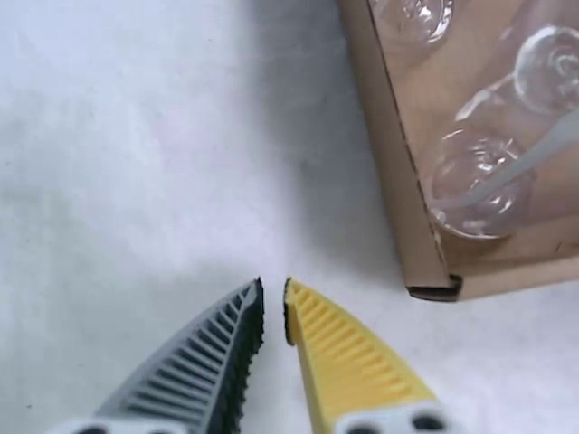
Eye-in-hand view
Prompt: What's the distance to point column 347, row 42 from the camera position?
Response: ~16.9 cm.

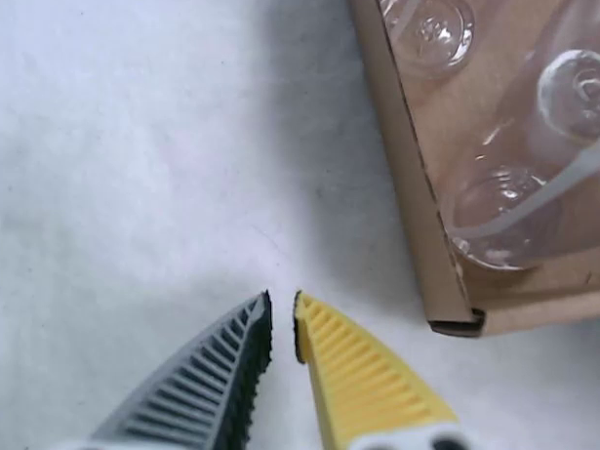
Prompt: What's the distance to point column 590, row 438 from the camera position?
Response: ~14.8 cm.

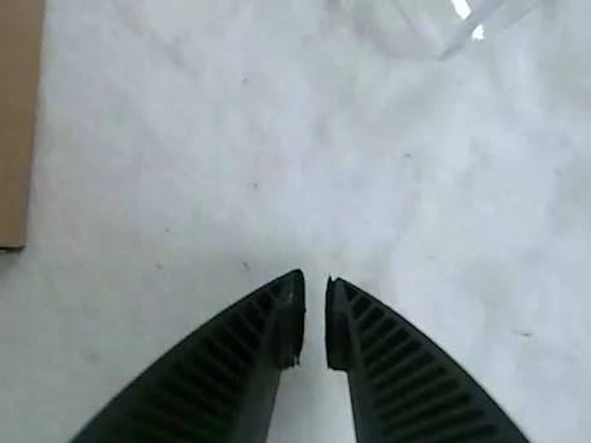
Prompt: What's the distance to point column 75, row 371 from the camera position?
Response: ~17.1 cm.

